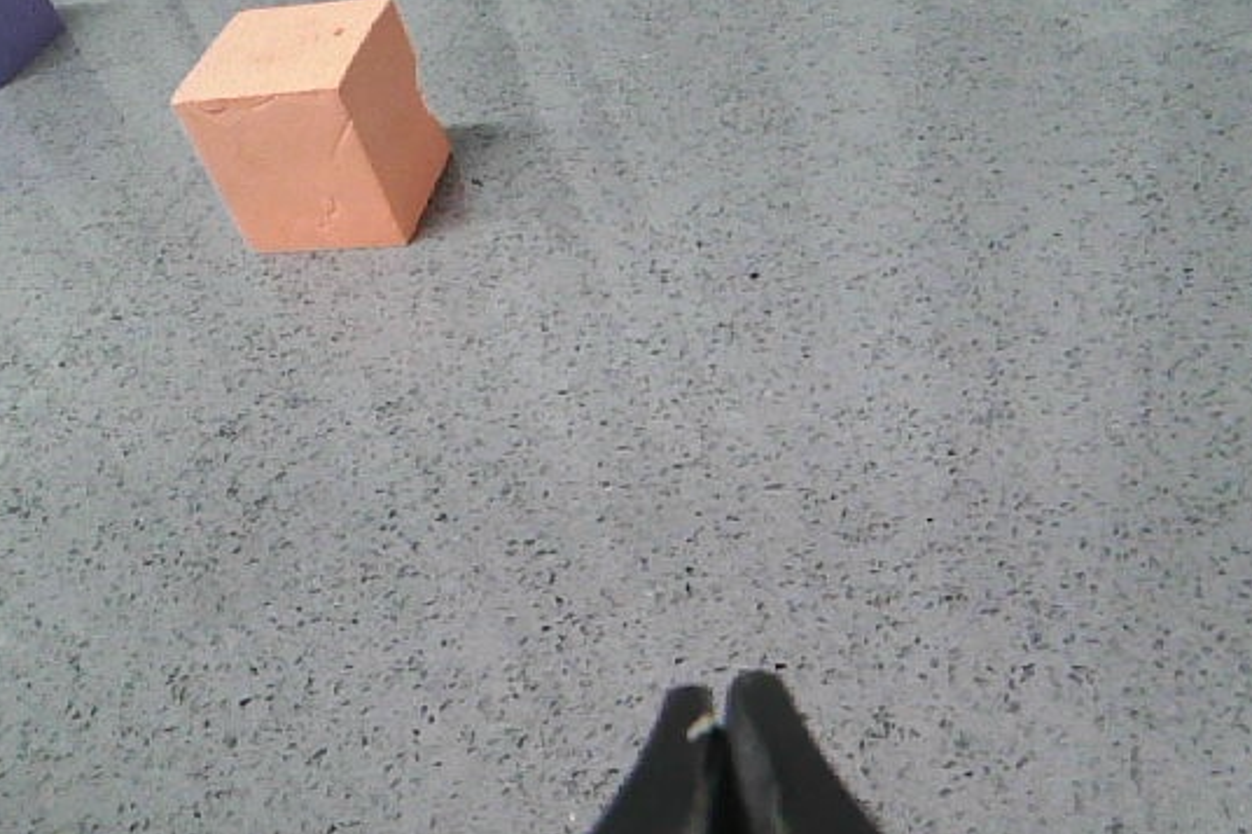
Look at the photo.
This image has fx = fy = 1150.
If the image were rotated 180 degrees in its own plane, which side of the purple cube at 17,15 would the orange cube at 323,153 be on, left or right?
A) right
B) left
B
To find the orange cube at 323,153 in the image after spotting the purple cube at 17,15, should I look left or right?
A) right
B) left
A
